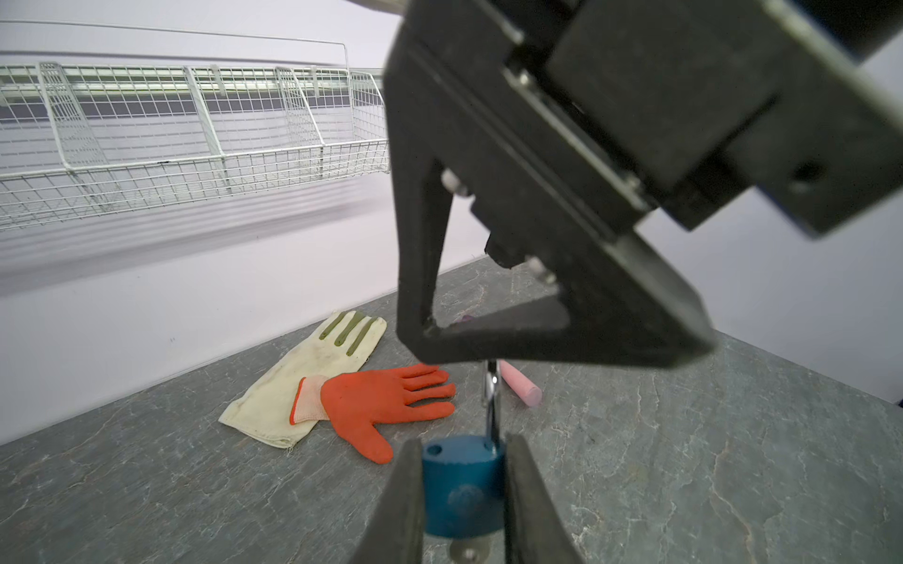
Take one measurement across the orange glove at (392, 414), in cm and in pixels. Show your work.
Real size ≈ 15.6 cm
Opposite edges: (331, 422), (454, 407)
Size in the image = √((454 − 331)² + (422 − 407)²) = 124 px
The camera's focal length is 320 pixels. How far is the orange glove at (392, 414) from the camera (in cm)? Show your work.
Depth = focal length × real size / size in the image = 320 × 15.6 / 124 = 40.3 cm
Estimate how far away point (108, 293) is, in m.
0.448
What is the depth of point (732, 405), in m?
0.419
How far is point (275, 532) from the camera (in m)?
0.311
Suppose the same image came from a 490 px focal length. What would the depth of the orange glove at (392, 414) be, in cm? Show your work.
Depth = focal length × real size / size in the image = 490 × 15.6 / 124 = 61.6 cm
